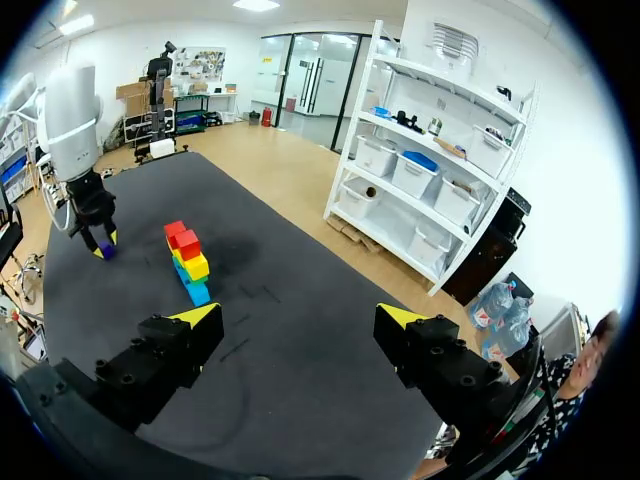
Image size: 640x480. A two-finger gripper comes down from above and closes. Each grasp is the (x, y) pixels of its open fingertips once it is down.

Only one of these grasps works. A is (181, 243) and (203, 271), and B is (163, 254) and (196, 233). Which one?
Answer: B

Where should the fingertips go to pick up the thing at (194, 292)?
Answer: [[171, 255], [201, 243]]

